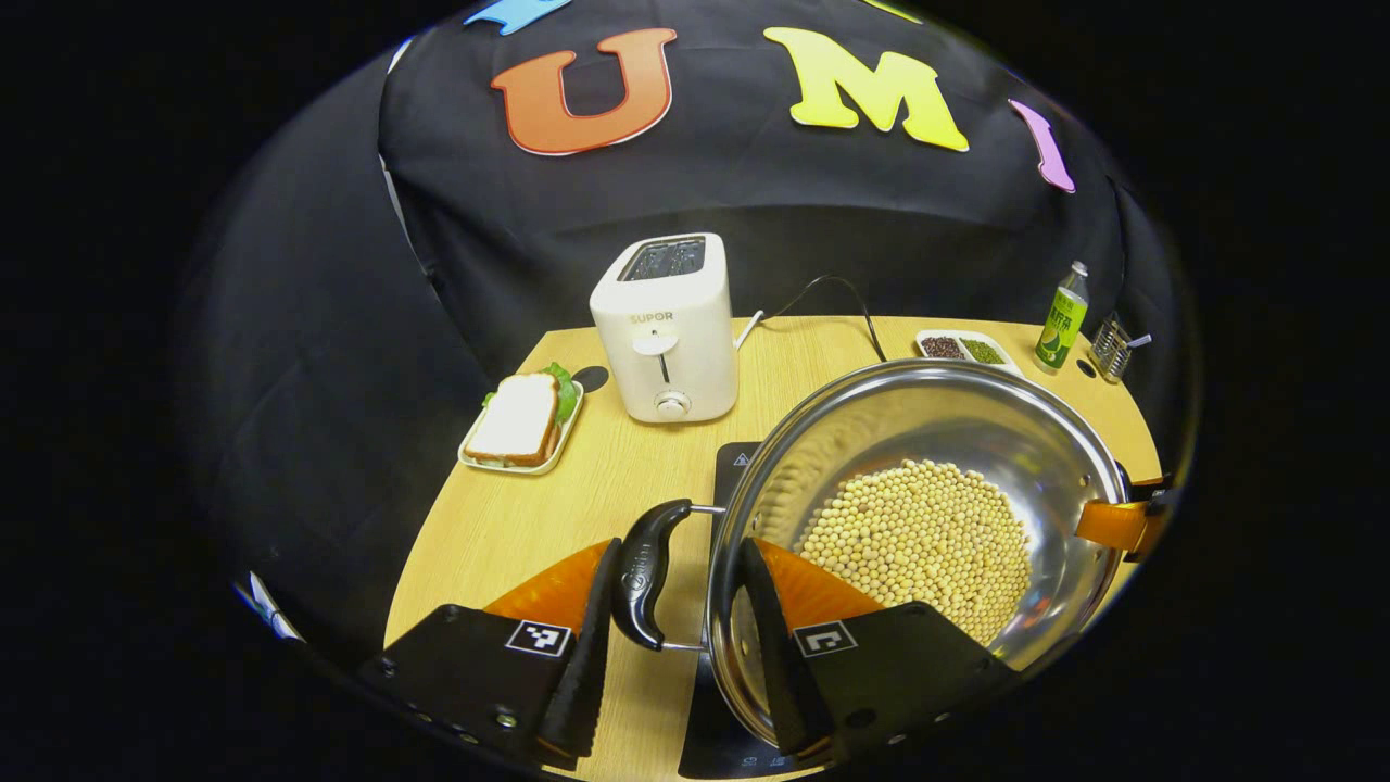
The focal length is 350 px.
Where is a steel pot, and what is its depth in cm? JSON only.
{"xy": [923, 434], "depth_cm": 19.7}
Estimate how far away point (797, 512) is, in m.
0.18
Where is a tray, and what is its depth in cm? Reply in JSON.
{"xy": [545, 465], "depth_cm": 28.8}
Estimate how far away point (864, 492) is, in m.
0.19
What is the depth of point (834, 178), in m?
0.38
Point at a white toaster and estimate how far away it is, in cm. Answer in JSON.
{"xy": [665, 326], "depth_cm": 26.4}
